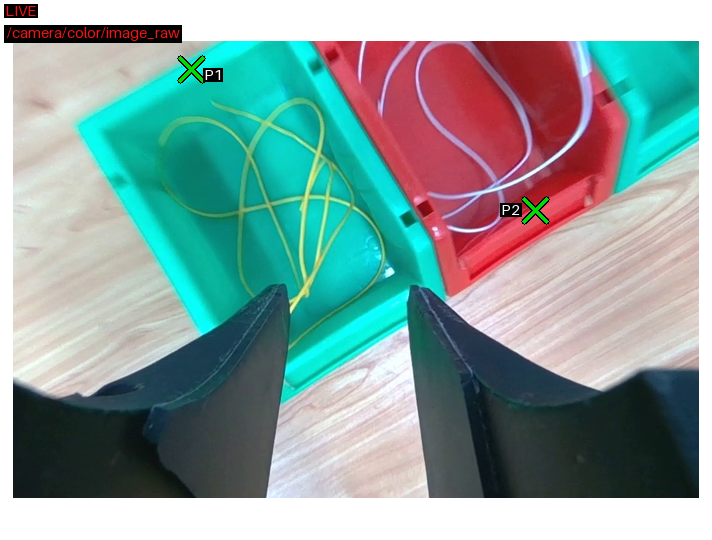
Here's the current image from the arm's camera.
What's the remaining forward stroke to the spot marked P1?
13.5 cm ahead.
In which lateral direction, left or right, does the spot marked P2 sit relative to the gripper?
That's right.
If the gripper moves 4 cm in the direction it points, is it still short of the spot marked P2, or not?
Yes.
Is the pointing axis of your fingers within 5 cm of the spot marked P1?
No.
